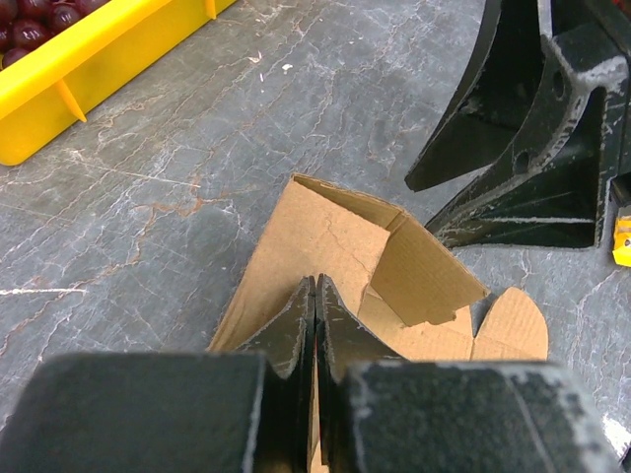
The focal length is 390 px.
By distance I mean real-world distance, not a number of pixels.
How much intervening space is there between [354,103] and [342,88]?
0.017 meters

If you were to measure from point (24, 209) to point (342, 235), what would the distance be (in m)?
0.193

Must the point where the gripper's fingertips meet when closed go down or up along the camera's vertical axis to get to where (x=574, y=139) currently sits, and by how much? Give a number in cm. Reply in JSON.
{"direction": "up", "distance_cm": 5.1}

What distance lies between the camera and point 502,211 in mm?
170

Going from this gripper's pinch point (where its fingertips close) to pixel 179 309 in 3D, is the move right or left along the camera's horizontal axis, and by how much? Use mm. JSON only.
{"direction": "left", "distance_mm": 79}

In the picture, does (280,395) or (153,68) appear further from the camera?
(153,68)

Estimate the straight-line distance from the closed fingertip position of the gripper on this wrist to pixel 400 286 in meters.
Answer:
0.076

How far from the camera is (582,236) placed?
0.169m

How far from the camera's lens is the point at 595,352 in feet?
0.856

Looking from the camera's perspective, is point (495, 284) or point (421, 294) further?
point (495, 284)

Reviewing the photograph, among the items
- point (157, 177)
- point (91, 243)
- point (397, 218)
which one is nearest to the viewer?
point (397, 218)

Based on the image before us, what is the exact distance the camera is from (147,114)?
0.855ft

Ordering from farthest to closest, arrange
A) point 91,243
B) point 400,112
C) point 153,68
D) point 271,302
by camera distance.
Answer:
point 400,112
point 153,68
point 91,243
point 271,302

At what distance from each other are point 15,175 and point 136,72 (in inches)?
3.98

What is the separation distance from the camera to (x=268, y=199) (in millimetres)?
255

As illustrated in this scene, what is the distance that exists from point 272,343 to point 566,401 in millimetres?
63

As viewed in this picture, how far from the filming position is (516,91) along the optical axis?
6.97 inches

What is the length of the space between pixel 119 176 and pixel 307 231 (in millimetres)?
152

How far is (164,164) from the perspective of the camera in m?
0.250

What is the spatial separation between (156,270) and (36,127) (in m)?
0.106

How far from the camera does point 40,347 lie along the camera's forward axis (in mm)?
200

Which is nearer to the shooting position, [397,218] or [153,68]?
[397,218]

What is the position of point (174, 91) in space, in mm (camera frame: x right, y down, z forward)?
(-104, -103, 271)

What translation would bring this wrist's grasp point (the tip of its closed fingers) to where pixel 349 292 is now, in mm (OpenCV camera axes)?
(13, 2, 6)

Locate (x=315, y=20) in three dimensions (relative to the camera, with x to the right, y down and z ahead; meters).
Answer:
(-0.005, -0.183, 0.323)

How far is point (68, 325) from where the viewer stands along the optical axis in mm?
206

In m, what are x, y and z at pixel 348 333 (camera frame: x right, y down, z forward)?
(0.006, 0.023, 0.093)
